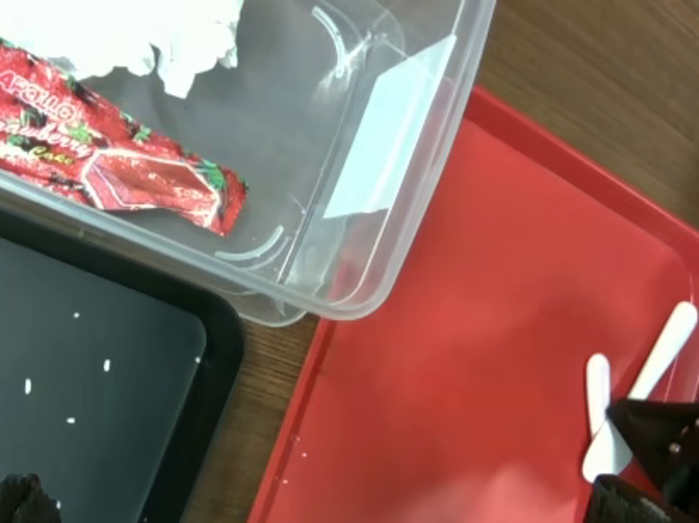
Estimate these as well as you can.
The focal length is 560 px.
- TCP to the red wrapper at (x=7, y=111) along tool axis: 0.176m
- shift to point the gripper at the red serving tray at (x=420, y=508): right 0.059m, down 0.179m
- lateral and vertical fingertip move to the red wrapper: left 0.134m, up 0.045m
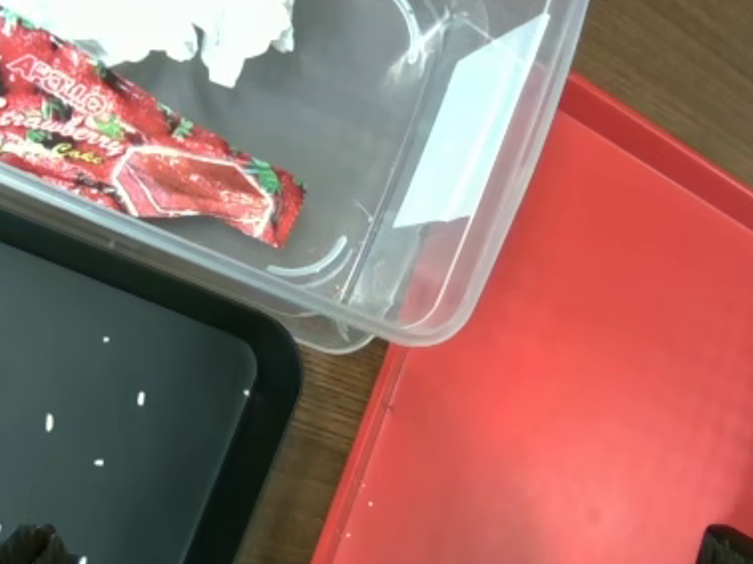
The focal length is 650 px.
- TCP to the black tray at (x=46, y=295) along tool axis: 0.158m
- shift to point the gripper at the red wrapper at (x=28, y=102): left 0.131m, up 0.044m
